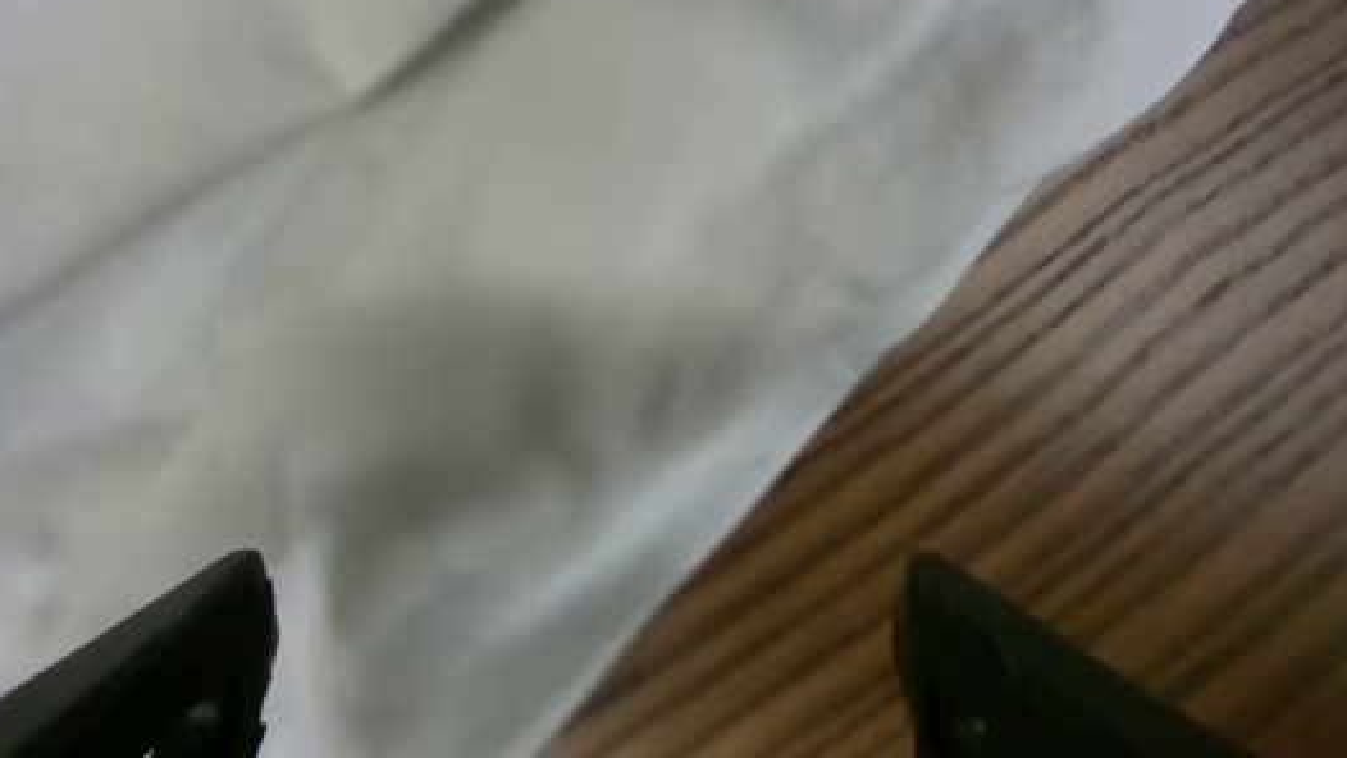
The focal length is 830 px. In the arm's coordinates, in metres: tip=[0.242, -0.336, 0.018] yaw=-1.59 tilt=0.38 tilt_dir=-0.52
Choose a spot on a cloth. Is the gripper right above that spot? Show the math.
Cloth: at (390, 183)
Where the gripper would land: (551, 504)
Offset right in the picture: about -0.022 m
Offset up in the picture: about 0.047 m
Picture right, in the arm's axes = (cos(yaw), sin(yaw)) = (cos(-1.59), sin(-1.59)) = (-0.019, -1.000)
Picture up, in the arm's axes = (-sin(yaw), cos(yaw)) = (1.000, -0.019)
Move = offset right * picture right + offset up * picture up = -0.022 * (-0.019, -1.000) + 0.047 * (1.000, -0.019) = (0.047, 0.021) m
Goal = tip + move = (0.242, -0.336) + (0.047, 0.021) = (0.289, -0.315) m
Distance to move = sqrt(0.047^2 + 0.021^2) = 0.051 m
Lined up (within 0.02 m)? 0.051 >= 0.02, so no
